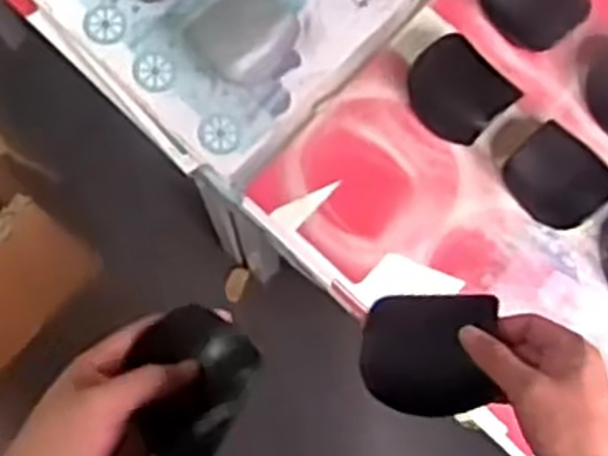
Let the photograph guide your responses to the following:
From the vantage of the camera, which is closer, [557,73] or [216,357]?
[216,357]

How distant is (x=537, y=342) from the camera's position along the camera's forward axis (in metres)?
0.641

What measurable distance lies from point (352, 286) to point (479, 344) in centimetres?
27.7

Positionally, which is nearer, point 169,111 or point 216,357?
point 216,357

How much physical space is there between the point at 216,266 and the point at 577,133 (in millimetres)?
871

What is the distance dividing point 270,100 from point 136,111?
12.5cm

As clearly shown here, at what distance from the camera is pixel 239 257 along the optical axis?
5.443 ft

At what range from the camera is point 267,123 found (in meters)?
0.926

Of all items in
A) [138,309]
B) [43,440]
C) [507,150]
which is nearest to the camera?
[43,440]

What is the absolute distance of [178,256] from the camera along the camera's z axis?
1695 mm

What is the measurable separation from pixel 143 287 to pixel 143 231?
0.326 ft

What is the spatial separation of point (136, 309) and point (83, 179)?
240mm

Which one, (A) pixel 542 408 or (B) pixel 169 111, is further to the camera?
(B) pixel 169 111

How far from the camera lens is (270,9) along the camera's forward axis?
0.928 m

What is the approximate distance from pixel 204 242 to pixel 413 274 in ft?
2.734

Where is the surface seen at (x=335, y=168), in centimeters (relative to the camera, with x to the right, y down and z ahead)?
(3.0, -5.6, 92.2)

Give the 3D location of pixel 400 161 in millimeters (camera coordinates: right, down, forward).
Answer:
(91, -62, 921)

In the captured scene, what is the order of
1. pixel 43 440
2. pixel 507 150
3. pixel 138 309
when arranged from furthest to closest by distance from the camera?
pixel 138 309, pixel 507 150, pixel 43 440

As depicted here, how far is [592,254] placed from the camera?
903mm

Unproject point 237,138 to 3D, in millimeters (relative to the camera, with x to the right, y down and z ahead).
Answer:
(-61, -83, 924)

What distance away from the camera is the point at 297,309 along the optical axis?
1639 millimetres

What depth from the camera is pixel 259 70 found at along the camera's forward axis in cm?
91.9

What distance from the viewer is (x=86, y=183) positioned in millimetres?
1702
